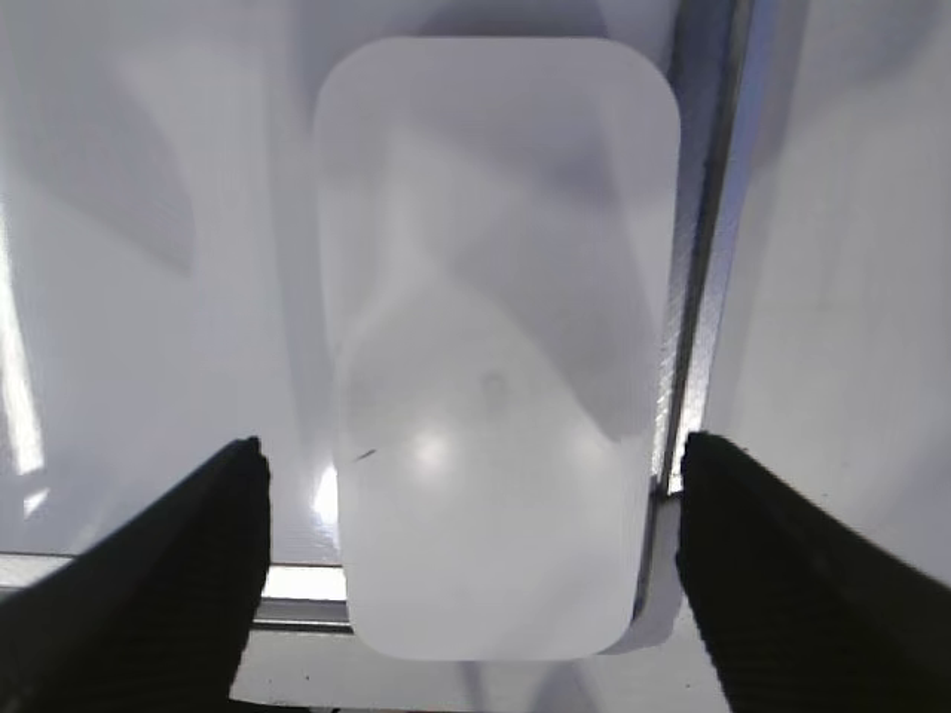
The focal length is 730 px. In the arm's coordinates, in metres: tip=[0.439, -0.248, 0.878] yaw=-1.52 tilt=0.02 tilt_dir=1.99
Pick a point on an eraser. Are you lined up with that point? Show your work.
Eraser: at (498, 342)
Spot straight below the gripper: (472, 432)
Offset right in the image ≈ 0.005 m
Offset up in the image ≈ 0.018 m
Image right, in the arm's axes = (cos(yaw), sin(yaw)) = (cos(-1.52), sin(-1.52)) = (0.051, -0.999)
Image up, in the arm's axes = (-sin(yaw), cos(yaw)) = (0.999, 0.051)
Move = offset right × image right + offset up × image up = 0.005 × (0.051, -0.999) + 0.018 × (0.999, 0.051) = (0.018, -0.004) m
Goal = tip + move = (0.439, -0.248) + (0.018, -0.004) = (0.457, -0.252) m
Length of the move = √(0.018² + (-0.004)²) = 0.018 m
Lined up (within 0.02 m)? 0.018 < 0.02, so yes
